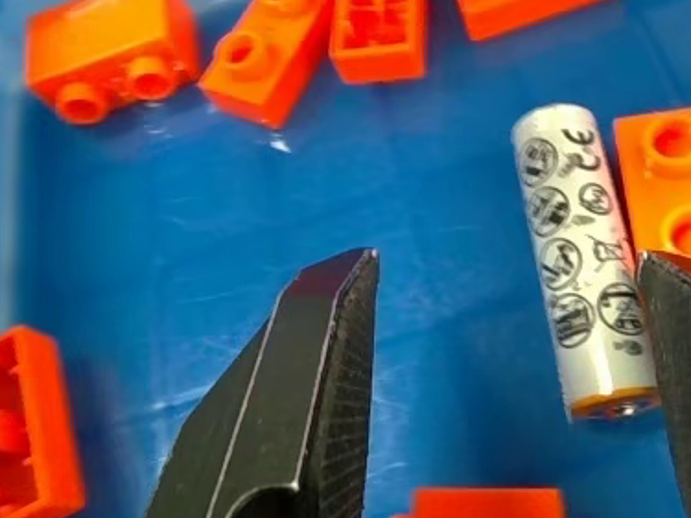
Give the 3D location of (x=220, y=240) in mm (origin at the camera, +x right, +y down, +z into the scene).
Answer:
(-25, -4, 151)

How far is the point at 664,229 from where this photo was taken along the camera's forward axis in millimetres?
107

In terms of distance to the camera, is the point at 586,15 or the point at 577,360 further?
the point at 586,15

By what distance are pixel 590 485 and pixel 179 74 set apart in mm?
120

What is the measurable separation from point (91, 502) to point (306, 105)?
87mm

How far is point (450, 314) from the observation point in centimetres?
12.9

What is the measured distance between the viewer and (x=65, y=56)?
0.16 meters

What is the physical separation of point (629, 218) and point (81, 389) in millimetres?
106

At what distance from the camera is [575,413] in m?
0.11

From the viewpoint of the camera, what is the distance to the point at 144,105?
0.17 meters

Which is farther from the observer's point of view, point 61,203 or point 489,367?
point 61,203

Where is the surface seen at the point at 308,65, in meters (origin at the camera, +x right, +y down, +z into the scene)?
(-0.008, -0.042, 0.156)

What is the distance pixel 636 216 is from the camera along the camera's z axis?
0.11 m

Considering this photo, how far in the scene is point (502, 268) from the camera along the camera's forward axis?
129 mm

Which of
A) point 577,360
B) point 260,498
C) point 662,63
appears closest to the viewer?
point 260,498

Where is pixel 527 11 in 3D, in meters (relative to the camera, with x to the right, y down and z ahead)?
(0.037, -0.050, 0.143)

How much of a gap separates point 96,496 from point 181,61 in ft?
0.30

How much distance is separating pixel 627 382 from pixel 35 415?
9.8 centimetres

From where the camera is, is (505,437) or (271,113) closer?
(505,437)

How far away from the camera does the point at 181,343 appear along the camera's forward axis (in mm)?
144

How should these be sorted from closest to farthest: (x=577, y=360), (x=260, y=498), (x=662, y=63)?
(x=260, y=498) < (x=577, y=360) < (x=662, y=63)

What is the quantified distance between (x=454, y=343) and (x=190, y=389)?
50 millimetres

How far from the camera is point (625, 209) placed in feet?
0.39
